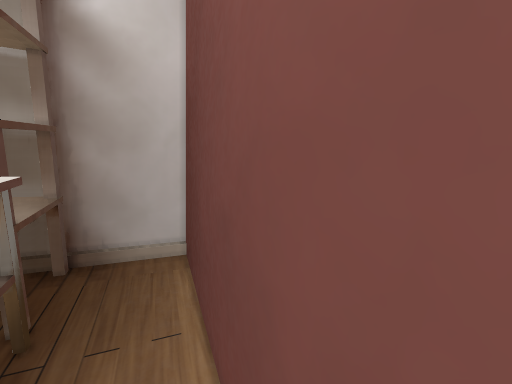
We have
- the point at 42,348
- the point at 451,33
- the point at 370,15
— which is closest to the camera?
the point at 451,33

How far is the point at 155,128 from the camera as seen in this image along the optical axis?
158.8 cm

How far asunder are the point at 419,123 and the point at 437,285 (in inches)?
4.91

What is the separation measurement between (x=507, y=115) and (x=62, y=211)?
191.7 centimetres

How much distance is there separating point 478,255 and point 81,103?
1.81m

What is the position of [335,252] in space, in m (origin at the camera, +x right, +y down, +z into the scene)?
(0.094, 0.071, 0.281)

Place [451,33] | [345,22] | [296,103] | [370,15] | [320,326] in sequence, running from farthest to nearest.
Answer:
1. [296,103]
2. [320,326]
3. [345,22]
4. [370,15]
5. [451,33]

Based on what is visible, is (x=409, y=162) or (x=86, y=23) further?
(x=86, y=23)

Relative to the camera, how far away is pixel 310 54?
317mm

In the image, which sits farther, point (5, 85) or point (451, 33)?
point (5, 85)

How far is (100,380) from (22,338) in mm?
374

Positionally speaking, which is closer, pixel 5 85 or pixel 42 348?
pixel 42 348

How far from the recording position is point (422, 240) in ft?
0.62

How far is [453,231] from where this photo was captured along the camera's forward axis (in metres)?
0.17

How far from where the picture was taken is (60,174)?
144.3 centimetres

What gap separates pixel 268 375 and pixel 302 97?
1.672ft

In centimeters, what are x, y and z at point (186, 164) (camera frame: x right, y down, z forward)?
(-48.6, -19.2, 166.2)

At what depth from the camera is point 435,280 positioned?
18.0 cm

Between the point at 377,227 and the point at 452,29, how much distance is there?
0.16 m

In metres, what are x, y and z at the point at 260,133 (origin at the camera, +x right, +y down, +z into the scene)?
(0.009, -0.117, 0.474)

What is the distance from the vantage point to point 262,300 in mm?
483

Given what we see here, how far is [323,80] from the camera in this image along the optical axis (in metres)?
0.29

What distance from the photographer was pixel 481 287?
0.15 metres
